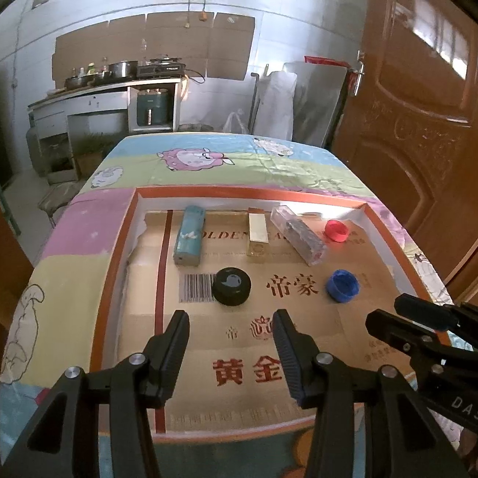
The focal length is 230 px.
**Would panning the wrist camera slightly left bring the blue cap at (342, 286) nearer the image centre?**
no

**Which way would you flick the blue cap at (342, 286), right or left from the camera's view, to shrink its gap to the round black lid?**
left

